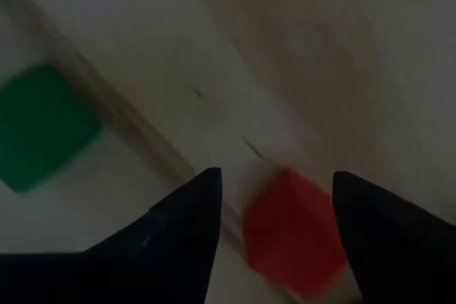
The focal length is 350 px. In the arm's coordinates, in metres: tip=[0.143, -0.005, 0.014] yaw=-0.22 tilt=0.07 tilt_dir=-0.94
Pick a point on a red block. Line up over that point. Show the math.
Red block: at (294, 232)
Going straight down, the gripper lands at: (272, 144)
Offset right in the image ≈ 0.007 m
Offset up in the image ≈ -0.026 m
Image right, in the arm's axes = (cos(yaw), sin(yaw)) = (cos(-0.22), sin(-0.22)) = (0.976, -0.218)
Image up, in the arm's axes = (-sin(yaw), cos(yaw)) = (0.218, 0.976)
Move = offset right * image right + offset up * image up = 0.007 * (0.976, -0.218) + (-0.026) * (0.218, 0.976) = (0.001, -0.027) m
New position = tip + move = (0.143, -0.005) + (0.001, -0.027) = (0.144, -0.032) m
Distance to move = sqrt(0.001^2 + (-0.027)^2) = 0.027 m
Lined up to begin with (within 0.02 m)? 0.027 >= 0.02, so no
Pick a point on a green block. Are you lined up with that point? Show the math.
Green block: at (21, 126)
Going straight down, the gripper lands at: (272, 144)
Offset right in the image ≈ -0.081 m
Offset up in the image ≈ 0.017 m
Image right, in the arm's axes = (cos(yaw), sin(yaw)) = (cos(-0.22), sin(-0.22)) = (0.976, -0.218)
Image up, in the arm's axes = (-sin(yaw), cos(yaw)) = (0.218, 0.976)
Move = offset right * image right + offset up * image up = -0.081 * (0.976, -0.218) + 0.017 * (0.218, 0.976) = (-0.075, 0.034) m
New position = tip + move = (0.143, -0.005) + (-0.075, 0.034) = (0.068, 0.029) m
Distance to move = sqrt((-0.075)^2 + 0.034^2) = 0.082 m
Lined up (within 0.02 m)? 0.082 >= 0.02, so no
